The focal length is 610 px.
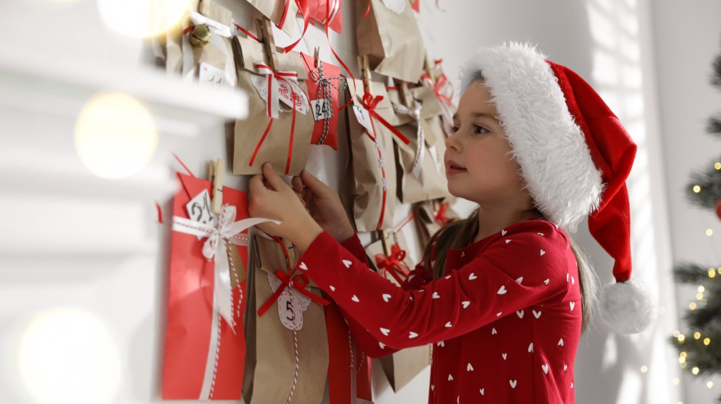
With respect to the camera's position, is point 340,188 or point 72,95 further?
point 340,188

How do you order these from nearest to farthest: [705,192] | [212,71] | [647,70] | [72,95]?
[72,95] < [212,71] < [705,192] < [647,70]

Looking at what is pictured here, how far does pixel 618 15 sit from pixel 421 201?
1.43 meters

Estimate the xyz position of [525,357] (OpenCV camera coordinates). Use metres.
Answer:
(0.26, 0.24, 0.95)

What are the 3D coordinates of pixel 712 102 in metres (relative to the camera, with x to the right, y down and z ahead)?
(1.31, -0.37, 2.26)

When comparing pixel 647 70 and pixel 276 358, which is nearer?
pixel 276 358

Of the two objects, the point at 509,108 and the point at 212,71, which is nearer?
the point at 212,71

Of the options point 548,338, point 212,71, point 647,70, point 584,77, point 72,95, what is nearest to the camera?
point 72,95

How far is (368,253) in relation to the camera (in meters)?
1.11

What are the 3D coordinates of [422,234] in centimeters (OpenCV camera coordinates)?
(14, 7, 133)

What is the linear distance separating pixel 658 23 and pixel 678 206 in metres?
0.75

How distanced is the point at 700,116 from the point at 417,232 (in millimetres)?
1565

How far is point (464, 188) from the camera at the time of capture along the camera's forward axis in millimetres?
1043

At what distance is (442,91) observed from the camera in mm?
1403

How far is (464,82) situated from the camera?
3.77ft

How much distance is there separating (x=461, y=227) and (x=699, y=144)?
1.60 metres

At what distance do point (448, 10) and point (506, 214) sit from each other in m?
0.63

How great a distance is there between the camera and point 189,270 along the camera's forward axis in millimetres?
780

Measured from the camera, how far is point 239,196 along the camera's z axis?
87cm

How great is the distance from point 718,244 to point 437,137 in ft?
4.77

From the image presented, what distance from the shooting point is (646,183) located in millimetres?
2209

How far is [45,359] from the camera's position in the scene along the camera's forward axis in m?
0.62

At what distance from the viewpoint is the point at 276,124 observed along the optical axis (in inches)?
34.9
